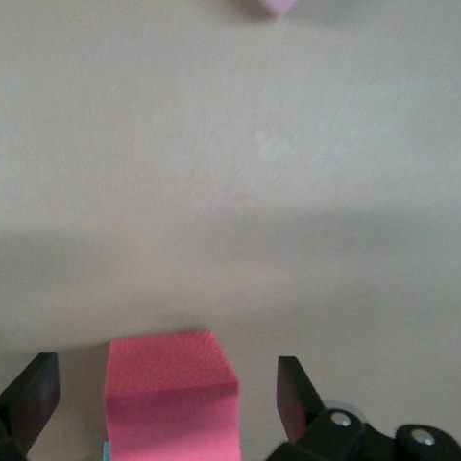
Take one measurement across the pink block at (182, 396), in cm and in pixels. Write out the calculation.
True size ≈ 5.6 cm
Edge pixels: (106, 398), (237, 395)
Size in pixels = √((237 − 106)² + (398 − 395)²) = 131 px
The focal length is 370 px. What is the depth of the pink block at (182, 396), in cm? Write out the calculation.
Distance from the camera = focal length × true size ÷ size in pixels = 370 × 5.6 ÷ 131 = 15.8 cm
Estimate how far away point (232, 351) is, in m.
0.224
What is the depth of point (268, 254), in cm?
22.1
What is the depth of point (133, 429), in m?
0.157
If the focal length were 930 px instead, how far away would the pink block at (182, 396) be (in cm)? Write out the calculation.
Distance from the camera = focal length × true size ÷ size in pixels = 930 × 5.6 ÷ 131 = 39.8 cm
